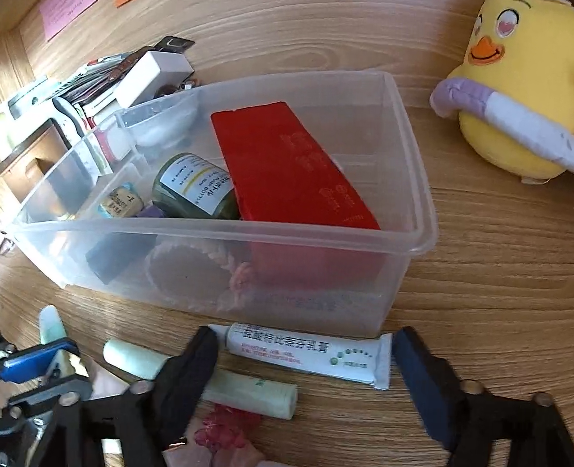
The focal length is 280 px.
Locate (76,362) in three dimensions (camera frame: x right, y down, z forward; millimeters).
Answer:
(-119, 66, 107)

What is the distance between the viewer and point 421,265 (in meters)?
0.139

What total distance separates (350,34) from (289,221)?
0.825 ft

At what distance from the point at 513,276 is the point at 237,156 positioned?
17.3cm

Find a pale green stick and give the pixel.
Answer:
(221, 384)

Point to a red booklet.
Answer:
[292,165]

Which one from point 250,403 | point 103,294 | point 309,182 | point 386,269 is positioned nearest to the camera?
point 386,269

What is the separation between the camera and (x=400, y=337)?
99 mm

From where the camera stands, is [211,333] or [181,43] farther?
[181,43]

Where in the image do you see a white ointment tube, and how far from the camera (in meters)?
[310,352], 0.106 meters

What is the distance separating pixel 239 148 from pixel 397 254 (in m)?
0.112

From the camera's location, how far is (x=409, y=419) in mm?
88

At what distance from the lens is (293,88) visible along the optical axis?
0.184 metres

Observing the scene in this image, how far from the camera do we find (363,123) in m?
0.191

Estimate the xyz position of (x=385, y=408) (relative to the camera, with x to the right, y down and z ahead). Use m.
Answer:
(0.041, 0.073, 0.094)

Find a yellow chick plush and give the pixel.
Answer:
[529, 94]

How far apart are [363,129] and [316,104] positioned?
4.0 centimetres

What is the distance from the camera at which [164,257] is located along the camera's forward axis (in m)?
0.096

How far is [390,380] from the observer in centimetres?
10.2

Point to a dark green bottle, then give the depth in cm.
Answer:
(194, 187), 13.8 cm

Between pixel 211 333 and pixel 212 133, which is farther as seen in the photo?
pixel 212 133

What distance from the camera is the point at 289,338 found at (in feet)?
0.367
